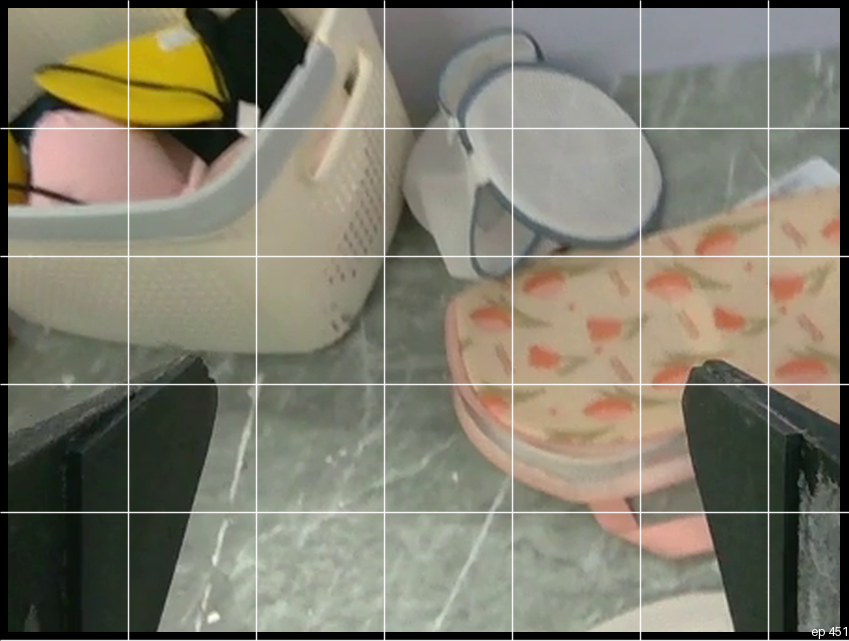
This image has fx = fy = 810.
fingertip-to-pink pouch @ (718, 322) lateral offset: 16 cm to the right
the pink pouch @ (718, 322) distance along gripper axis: 23 cm
